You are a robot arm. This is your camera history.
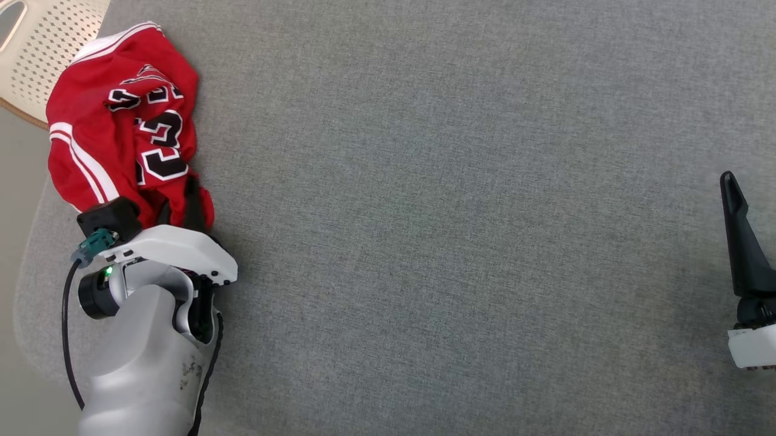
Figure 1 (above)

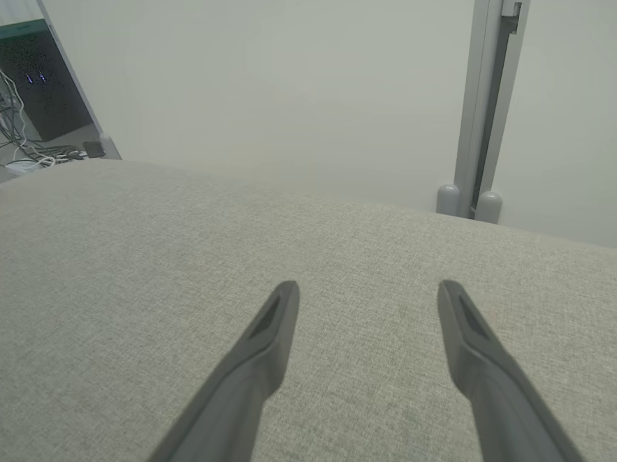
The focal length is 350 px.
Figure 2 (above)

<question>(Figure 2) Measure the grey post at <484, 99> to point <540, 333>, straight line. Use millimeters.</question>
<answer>Roughly 439 millimeters.</answer>
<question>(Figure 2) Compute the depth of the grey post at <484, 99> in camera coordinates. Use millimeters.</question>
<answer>It's about 499 millimeters away.</answer>
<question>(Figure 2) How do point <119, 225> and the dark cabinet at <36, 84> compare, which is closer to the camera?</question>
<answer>It's point <119, 225>.</answer>
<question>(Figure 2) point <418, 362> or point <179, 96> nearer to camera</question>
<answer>Going with point <418, 362>.</answer>
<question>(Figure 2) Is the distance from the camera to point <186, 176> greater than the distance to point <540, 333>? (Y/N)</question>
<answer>Y</answer>
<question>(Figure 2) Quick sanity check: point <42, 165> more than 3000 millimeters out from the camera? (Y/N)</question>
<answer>N</answer>
